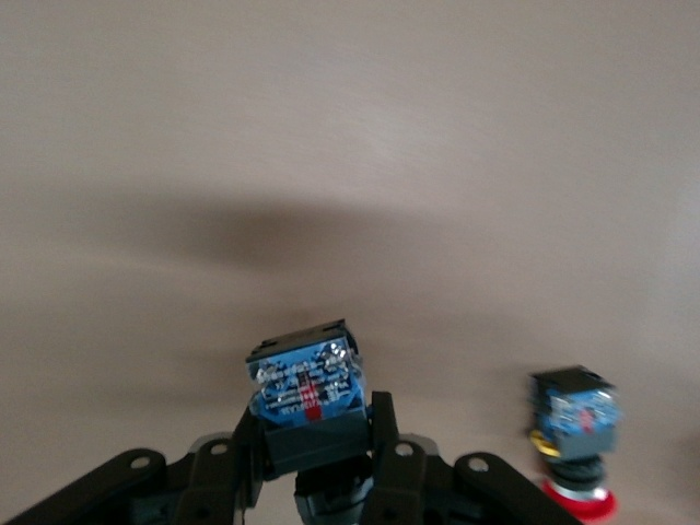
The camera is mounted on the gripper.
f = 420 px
Depth reading at the surface at (555, 417)? Answer: 22.8 centimeters
Camera distance of the surface at (43, 426)? Answer: 23.4 centimeters
depth of the surface at (44, 404) Answer: 23.2 centimeters
What is the depth value of the surface at (447, 92)? Answer: 21.6 centimeters
